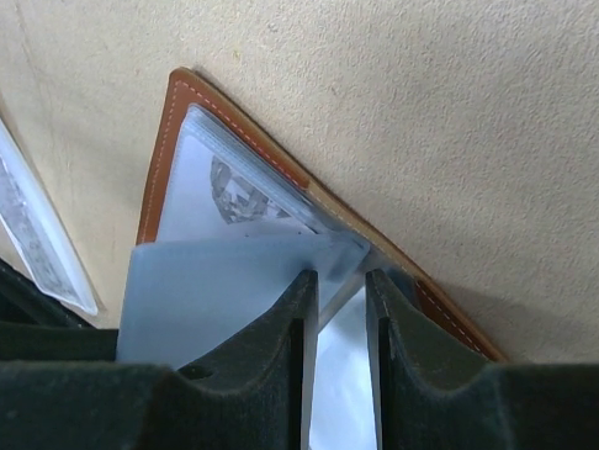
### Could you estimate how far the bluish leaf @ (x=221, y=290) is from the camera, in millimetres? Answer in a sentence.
The depth is 160 millimetres.

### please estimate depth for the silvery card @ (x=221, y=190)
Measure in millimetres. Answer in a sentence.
That's 164 millimetres.

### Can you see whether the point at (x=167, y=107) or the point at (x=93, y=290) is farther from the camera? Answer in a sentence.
I think the point at (x=93, y=290).

